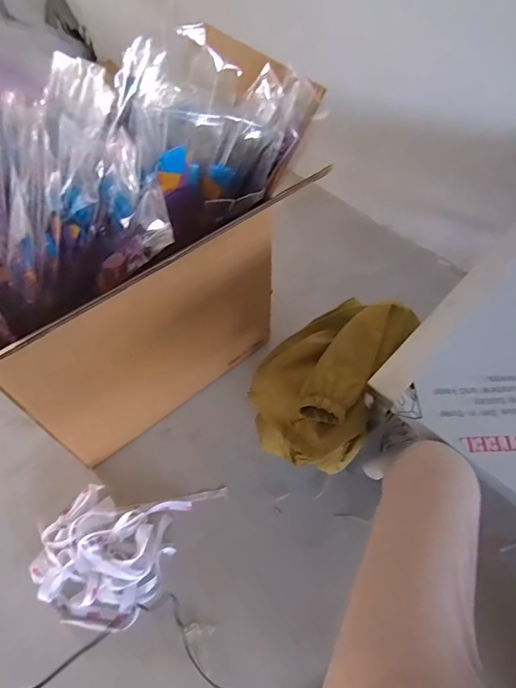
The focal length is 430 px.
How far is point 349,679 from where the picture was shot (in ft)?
1.387

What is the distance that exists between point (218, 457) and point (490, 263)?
3.094 ft

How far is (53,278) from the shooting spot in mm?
634

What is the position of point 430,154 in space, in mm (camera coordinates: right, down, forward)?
(474, -521, 1189)

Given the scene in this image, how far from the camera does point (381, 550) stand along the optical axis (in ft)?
1.725

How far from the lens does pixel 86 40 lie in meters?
2.012

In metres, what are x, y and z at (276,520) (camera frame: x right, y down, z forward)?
(0.043, 0.403, 0.985)

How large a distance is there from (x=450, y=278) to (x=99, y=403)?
1117 mm

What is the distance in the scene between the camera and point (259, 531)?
0.972m

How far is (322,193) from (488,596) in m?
1.237

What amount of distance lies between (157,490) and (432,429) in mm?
674

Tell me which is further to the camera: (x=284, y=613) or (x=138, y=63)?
(x=284, y=613)

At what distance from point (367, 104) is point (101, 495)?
1279 millimetres

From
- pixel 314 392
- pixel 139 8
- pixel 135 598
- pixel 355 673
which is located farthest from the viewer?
pixel 139 8

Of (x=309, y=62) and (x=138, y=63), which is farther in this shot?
(x=309, y=62)

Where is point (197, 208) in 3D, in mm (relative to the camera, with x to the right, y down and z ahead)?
(-106, -236, 751)

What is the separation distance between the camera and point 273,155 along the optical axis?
2.265 ft

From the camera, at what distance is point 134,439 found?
3.646 feet

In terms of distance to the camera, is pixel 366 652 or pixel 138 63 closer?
pixel 366 652

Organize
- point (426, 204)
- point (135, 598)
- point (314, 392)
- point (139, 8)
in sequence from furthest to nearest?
point (139, 8), point (426, 204), point (135, 598), point (314, 392)

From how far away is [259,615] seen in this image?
35.36 inches

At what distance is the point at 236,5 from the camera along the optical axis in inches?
51.94

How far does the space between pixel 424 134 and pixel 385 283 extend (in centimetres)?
54.1
